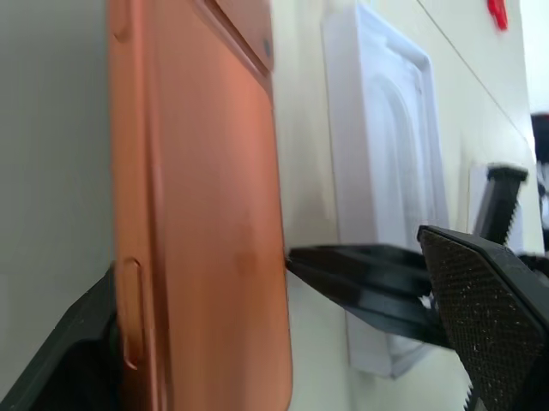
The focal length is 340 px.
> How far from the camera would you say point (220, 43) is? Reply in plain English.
Along the camera's viewing axis, point (220, 43) is 0.103 m out.
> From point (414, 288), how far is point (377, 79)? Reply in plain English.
The distance of point (414, 288) from point (377, 79) is about 0.144 m.
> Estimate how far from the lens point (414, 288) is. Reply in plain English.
From the viewpoint of this photo, point (414, 288) is 0.121 m away.
